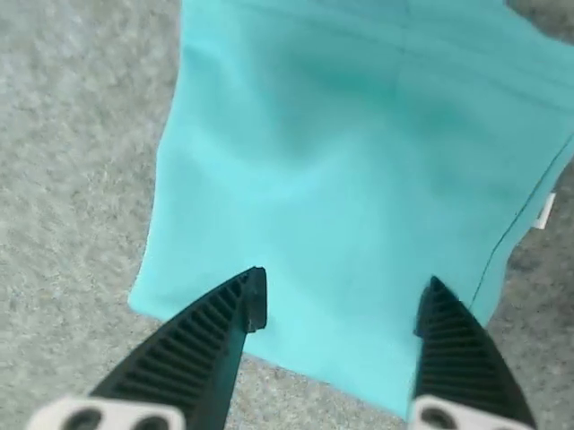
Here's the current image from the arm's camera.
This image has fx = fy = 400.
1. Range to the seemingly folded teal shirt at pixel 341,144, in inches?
6.4 in
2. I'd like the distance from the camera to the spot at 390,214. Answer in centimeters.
16.5 cm
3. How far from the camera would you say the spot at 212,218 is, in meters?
0.188 m
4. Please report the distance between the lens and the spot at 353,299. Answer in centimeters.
17.9 cm
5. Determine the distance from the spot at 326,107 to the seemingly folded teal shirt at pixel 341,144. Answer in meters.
0.016 m
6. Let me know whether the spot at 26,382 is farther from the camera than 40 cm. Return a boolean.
false
